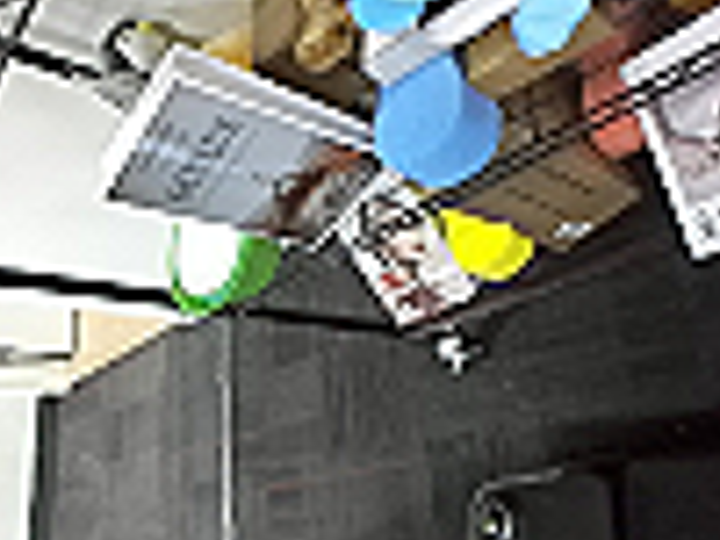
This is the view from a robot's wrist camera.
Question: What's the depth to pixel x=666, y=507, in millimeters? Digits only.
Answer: 750

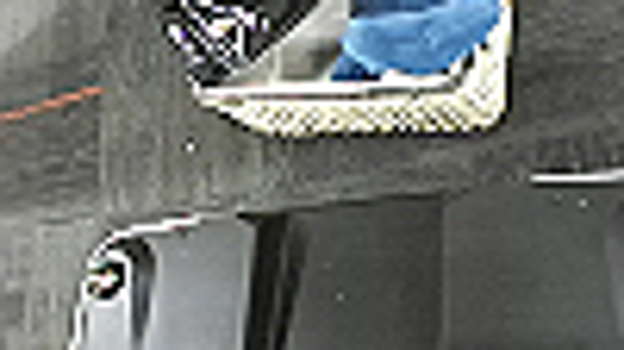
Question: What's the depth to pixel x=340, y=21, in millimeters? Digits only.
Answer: 842

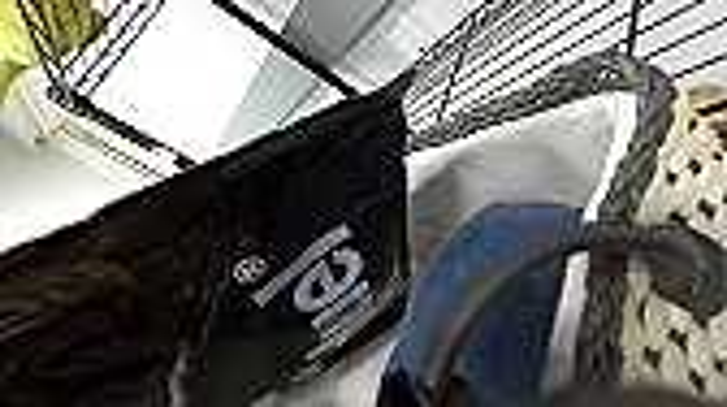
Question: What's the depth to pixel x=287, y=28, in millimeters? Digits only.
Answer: 775

